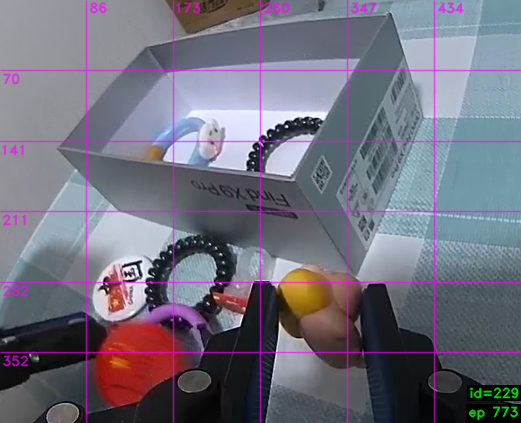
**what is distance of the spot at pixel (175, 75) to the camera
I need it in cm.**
About 29.6 centimeters.

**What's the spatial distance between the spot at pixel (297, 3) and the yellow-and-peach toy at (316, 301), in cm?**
About 118.2 centimeters.

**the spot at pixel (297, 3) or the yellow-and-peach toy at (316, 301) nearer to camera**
The yellow-and-peach toy at (316, 301).

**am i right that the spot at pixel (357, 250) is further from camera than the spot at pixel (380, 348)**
Yes.

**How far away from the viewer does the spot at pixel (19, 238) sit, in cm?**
About 99.6 centimeters.

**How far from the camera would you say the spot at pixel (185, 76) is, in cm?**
About 29.3 centimeters.

